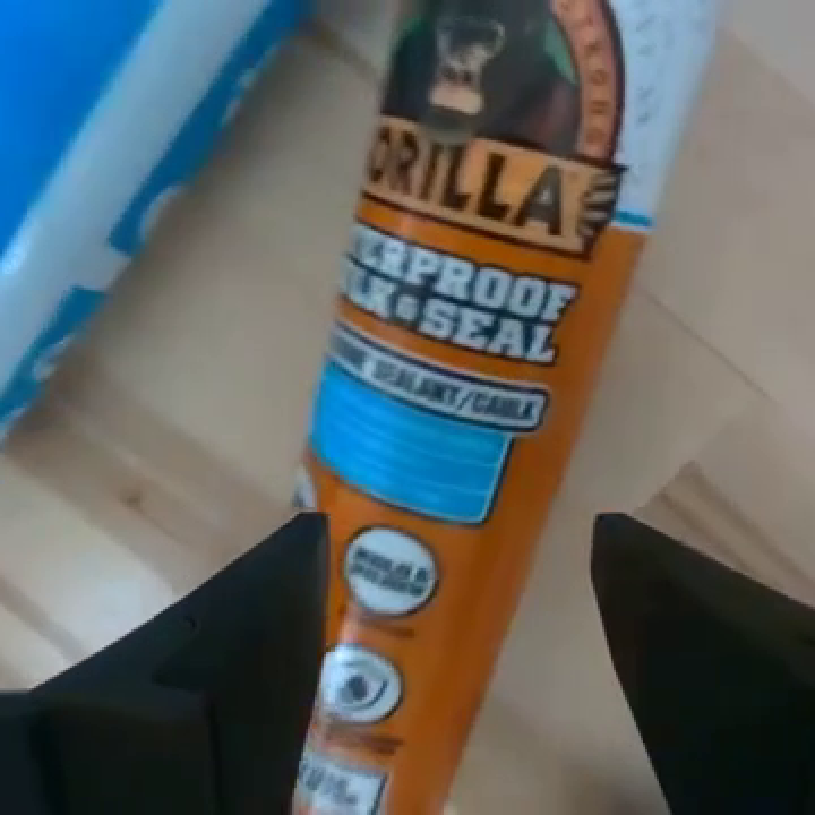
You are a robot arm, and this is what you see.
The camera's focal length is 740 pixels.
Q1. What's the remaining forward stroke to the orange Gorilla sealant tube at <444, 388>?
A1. 0.5 inches

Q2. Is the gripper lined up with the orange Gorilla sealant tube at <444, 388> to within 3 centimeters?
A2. Yes

